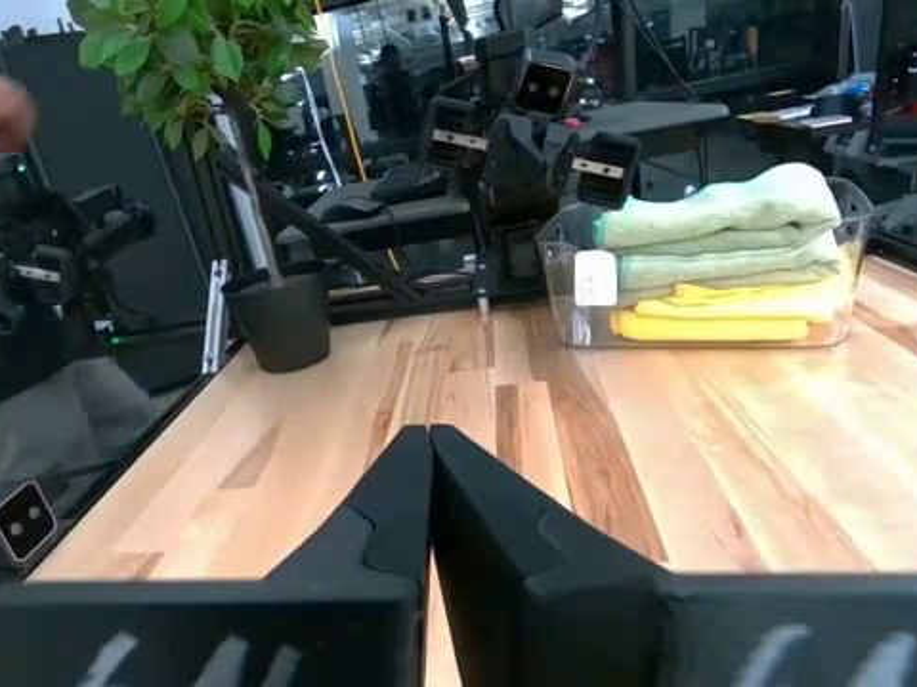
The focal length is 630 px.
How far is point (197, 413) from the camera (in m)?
0.64
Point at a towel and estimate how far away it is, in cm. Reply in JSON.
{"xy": [780, 203], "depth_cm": 49.9}
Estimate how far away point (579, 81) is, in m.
0.56
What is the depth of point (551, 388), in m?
0.54
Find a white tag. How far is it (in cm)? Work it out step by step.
Location: (595, 260)
Edge pixels: (595, 250), (595, 304)
Size in the image = 304 - 250 = 54 px
Actual size ≈ 4.8 cm
Distance from the camera = focal length × actual size / size in the image = 630 × 4.8 / 54 = 56.0 cm
